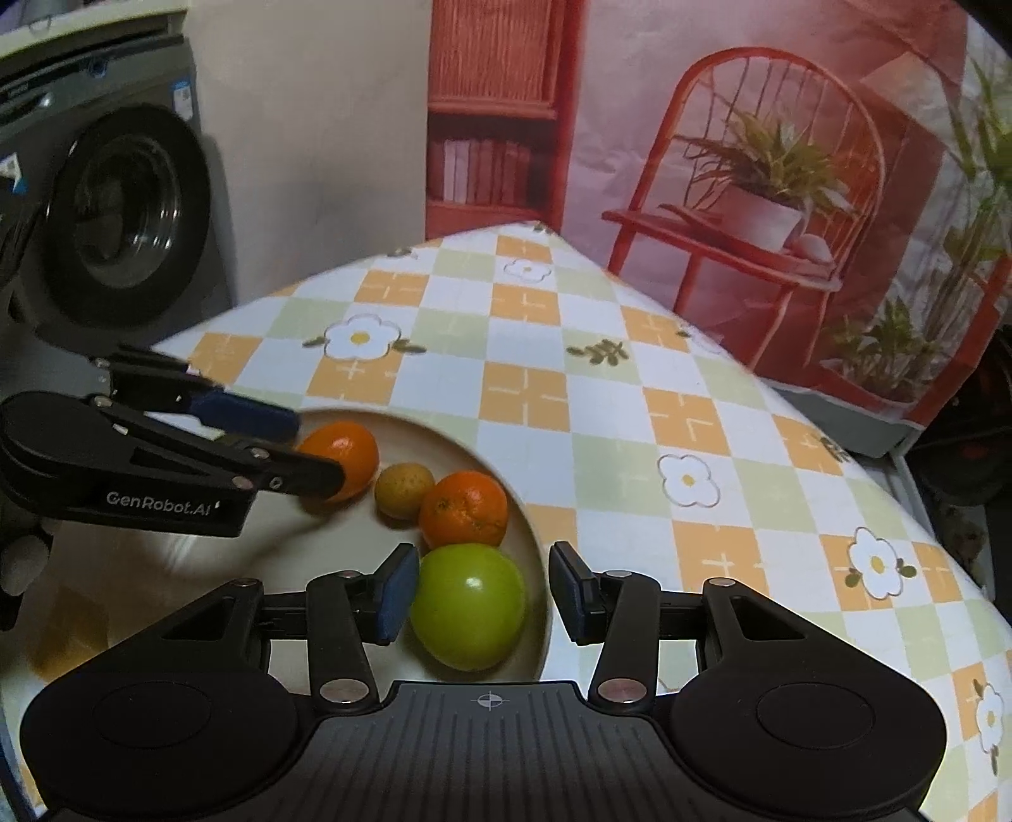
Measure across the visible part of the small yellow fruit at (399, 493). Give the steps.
Physical size ≈ 2.8 cm
Opposite edges: (388, 517), (414, 463)
Size in the image = √((414 - 388)² + (517 - 463)²) = 60 px
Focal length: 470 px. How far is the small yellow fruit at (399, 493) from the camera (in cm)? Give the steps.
Depth = focal length · physical size / size in the image = 470 · 2.8 / 60 = 21.9 cm
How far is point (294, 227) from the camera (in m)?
1.022
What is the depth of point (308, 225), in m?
1.015
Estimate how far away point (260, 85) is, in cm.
74.3
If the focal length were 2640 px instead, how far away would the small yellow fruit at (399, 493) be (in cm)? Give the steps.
Depth = focal length · physical size / size in the image = 2640 · 2.8 / 60 = 123.2 cm
